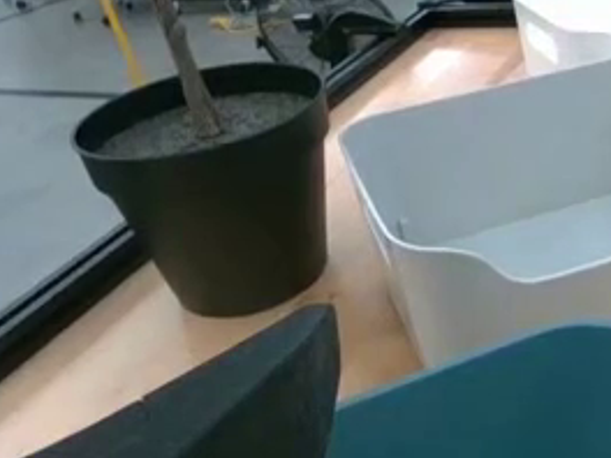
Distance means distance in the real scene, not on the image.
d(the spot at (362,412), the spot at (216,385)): 12.7 centimetres.
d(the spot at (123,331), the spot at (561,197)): 24.1 centimetres.
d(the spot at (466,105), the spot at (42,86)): 345.1 centimetres.
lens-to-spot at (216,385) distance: 8.4 centimetres.
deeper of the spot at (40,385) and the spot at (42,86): The spot at (42,86).
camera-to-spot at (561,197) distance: 40.4 centimetres.
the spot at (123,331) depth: 41.2 centimetres.
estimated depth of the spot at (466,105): 37.2 centimetres.
